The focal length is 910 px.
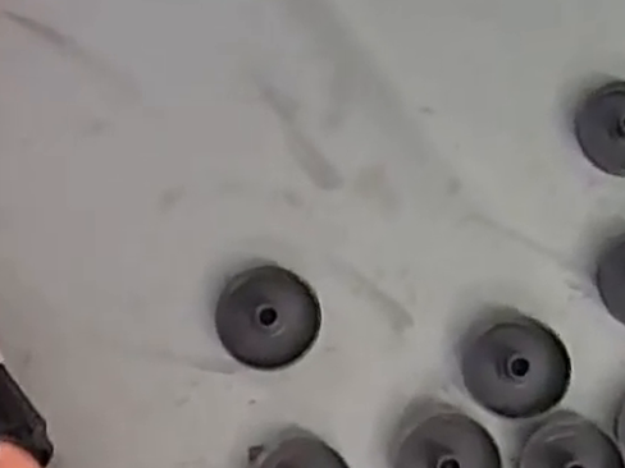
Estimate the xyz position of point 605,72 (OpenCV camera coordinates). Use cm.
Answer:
(10.4, -5.7, 32.0)

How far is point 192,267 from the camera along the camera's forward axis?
30.3 cm

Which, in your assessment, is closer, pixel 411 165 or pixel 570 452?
pixel 570 452

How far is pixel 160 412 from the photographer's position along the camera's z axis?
29.1 centimetres

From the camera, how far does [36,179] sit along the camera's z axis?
31.9 centimetres

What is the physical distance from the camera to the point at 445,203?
30.4 cm

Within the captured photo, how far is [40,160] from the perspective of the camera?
320mm

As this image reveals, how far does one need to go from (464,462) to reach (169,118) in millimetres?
152

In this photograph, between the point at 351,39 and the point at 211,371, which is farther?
the point at 351,39

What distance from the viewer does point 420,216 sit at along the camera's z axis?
304 mm

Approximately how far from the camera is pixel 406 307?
0.297m

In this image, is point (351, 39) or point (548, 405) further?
point (351, 39)

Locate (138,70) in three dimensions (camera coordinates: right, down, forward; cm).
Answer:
(-6.0, -5.7, 32.4)

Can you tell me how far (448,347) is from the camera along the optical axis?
294mm

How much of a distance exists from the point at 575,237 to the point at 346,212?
7.8 cm

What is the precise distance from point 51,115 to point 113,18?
0.040 m

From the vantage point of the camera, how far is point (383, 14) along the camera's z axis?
0.333m

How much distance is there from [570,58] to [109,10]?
16.4 centimetres

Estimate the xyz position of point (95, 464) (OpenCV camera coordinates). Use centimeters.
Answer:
(-6.7, 7.2, 28.5)

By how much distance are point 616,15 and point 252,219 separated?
0.492 ft

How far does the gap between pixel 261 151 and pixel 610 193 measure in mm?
120
